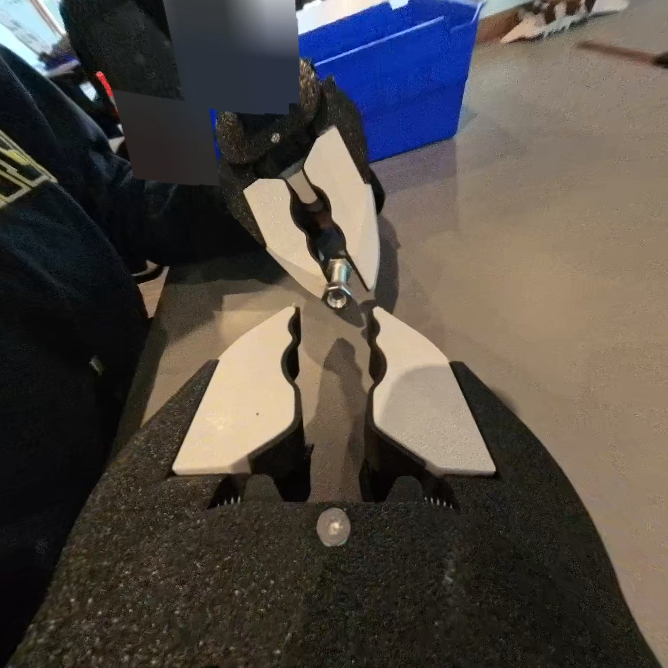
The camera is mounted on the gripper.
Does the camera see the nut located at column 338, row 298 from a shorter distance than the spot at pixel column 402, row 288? Yes.
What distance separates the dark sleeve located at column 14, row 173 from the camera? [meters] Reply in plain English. The dark sleeve located at column 14, row 173 sits 0.182 meters from the camera.
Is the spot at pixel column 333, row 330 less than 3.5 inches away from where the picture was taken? No.
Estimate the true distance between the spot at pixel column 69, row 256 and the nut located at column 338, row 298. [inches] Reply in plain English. The distance of the spot at pixel column 69, row 256 from the nut located at column 338, row 298 is about 7.8 inches.
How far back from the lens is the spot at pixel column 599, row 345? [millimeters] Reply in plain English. Seen from the camera, the spot at pixel column 599, row 345 lies at a depth of 158 millimeters.
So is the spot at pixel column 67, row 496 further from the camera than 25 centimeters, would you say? No.
